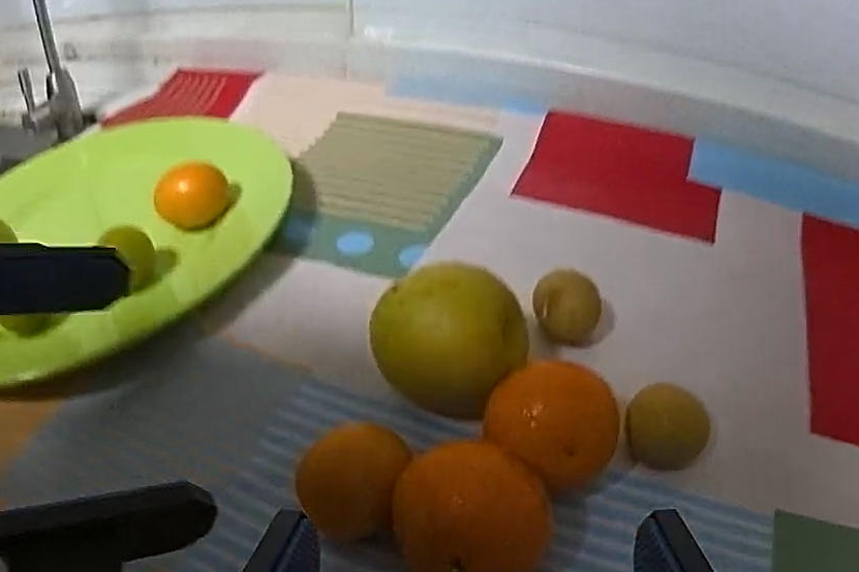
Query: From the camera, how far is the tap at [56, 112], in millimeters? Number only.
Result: 389
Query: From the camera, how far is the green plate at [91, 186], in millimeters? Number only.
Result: 315
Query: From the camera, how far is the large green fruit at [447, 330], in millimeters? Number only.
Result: 188
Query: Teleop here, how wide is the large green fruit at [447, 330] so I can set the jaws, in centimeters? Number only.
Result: 4.6
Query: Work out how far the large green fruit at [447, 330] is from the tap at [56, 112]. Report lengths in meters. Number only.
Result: 0.414
